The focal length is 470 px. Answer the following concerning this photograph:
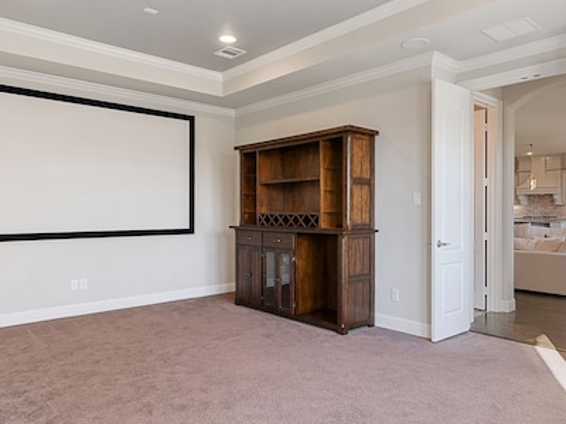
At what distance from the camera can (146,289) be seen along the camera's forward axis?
5768mm

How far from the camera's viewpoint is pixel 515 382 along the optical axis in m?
3.14

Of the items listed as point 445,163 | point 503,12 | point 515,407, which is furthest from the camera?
point 445,163

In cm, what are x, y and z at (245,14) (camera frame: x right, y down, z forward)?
(-31, -166, 403)

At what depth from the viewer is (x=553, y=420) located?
2560 millimetres

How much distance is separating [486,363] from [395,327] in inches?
44.9

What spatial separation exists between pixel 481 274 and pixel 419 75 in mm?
2478

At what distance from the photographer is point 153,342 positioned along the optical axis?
413 cm

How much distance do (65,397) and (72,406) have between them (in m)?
0.16

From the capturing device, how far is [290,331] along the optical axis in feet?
14.8

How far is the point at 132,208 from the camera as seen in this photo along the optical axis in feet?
18.5

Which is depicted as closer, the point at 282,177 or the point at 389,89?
the point at 389,89

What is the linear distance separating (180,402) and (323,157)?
2.77m

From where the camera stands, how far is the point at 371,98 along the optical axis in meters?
4.85

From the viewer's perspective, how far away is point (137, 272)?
571 cm

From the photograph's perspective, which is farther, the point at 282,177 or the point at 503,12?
the point at 282,177

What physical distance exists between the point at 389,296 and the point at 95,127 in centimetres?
370

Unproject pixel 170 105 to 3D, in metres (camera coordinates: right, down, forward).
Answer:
(-1.41, -1.34, 6.01)

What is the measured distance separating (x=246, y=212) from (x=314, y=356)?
253 centimetres

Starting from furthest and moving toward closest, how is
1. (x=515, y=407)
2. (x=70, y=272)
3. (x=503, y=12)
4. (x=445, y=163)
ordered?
(x=70, y=272) > (x=445, y=163) > (x=503, y=12) > (x=515, y=407)

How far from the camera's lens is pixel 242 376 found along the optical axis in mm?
3284

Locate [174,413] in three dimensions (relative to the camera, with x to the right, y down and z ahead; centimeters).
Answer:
(-62, 116, 270)

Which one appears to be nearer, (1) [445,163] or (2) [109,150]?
(1) [445,163]
